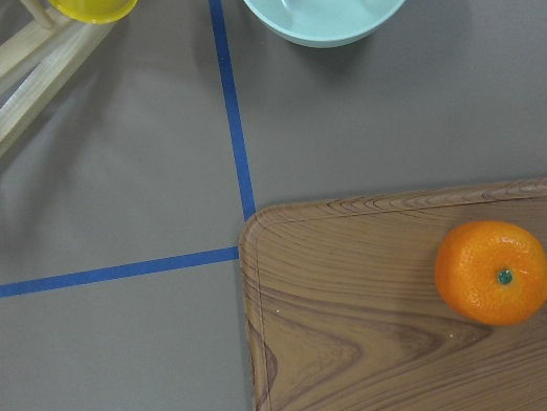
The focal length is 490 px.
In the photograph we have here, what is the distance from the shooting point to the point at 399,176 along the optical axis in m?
0.379

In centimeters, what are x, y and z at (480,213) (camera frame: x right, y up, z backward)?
(15.4, -0.6, -36.1)

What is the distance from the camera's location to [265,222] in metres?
0.372

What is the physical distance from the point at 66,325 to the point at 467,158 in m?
0.342

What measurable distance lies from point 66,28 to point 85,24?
23 mm

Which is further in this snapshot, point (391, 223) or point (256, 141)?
point (256, 141)

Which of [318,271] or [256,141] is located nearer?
[318,271]

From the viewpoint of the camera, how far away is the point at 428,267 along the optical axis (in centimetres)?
36.0

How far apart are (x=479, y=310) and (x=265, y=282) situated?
0.150 m

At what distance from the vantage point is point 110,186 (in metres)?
0.395

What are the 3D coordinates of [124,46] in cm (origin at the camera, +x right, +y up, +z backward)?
(-12.2, 13.0, -40.3)

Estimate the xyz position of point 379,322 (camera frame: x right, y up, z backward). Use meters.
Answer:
(0.079, -0.087, -0.358)

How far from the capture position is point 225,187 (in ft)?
1.274

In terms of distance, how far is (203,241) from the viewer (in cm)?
38.5

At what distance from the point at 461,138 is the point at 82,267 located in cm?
31.6

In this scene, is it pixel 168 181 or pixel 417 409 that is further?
pixel 168 181

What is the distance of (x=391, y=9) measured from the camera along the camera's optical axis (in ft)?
1.087

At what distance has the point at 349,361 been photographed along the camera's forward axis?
357 millimetres

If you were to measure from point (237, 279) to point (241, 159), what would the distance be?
0.310 feet

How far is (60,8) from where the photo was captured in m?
0.346

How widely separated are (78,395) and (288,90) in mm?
294
